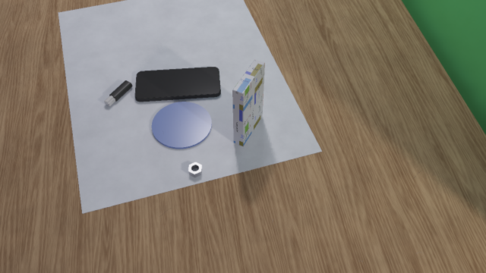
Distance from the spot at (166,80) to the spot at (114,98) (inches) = 3.8
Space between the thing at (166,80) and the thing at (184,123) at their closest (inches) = 0.3
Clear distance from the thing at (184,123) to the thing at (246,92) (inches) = 1.8
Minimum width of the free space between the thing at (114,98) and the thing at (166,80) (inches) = 0.2
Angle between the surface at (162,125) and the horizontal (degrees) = 0
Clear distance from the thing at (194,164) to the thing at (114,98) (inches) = 7.6
